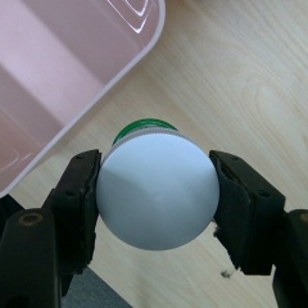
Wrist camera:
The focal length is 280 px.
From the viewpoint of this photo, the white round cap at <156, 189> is nine centimetres away.
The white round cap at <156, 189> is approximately four centimetres in width.
